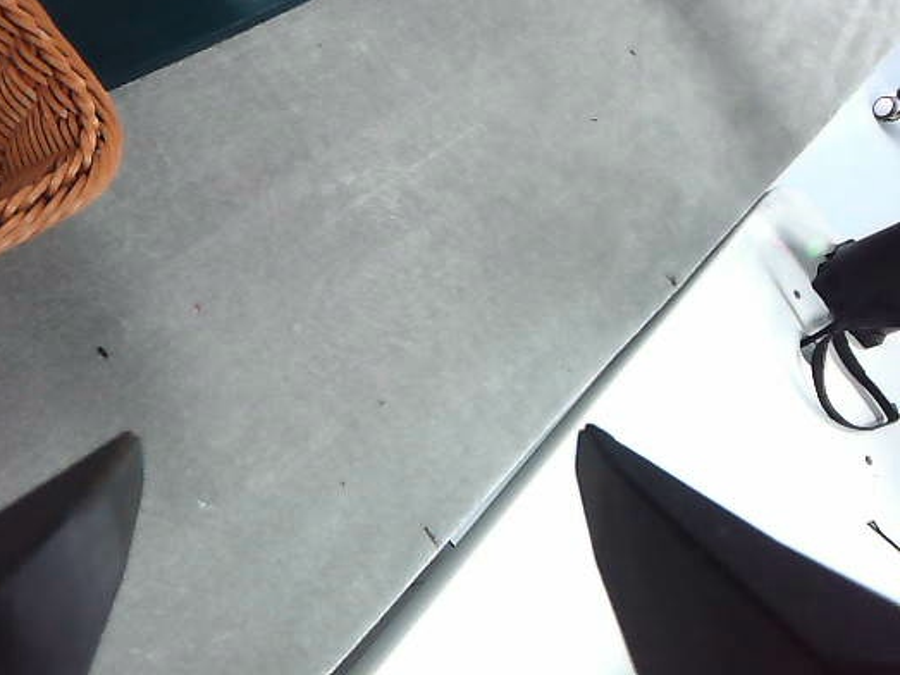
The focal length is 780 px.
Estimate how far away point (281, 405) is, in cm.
33.2
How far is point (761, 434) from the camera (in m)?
0.440
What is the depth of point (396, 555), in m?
0.329
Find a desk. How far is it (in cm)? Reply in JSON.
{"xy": [367, 243], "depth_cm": 37.9}
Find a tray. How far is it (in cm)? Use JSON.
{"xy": [141, 6], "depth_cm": 36.9}
